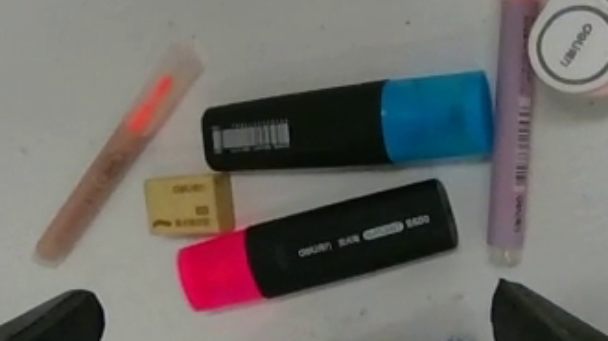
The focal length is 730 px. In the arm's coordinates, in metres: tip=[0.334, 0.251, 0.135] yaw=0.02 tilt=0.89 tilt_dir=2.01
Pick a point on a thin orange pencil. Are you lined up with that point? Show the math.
Thin orange pencil: at (179, 67)
Spot straight below the gripper: (443, 245)
Gap right in the image ≈ -0.106 m
Gap up in the image ≈ 0.063 m
Image right, in the arm's axes = (cos(yaw), sin(yaw)) = (cos(0.02), sin(0.02)) = (1.000, 0.020)
Image up, in the arm's axes = (-sin(yaw), cos(yaw)) = (-0.020, 1.000)
Move = gap right × image right + gap up × image up = -0.106 × (1.000, 0.020) + 0.063 × (-0.020, 1.000) = (-0.107, 0.061) m
Target = tip + move = (0.334, 0.251) + (-0.107, 0.061) = (0.227, 0.312) m
Length of the move = √((-0.107)² + 0.061²) = 0.123 m
Lined up (within 0.02 m)? 0.123 ≥ 0.02, so no
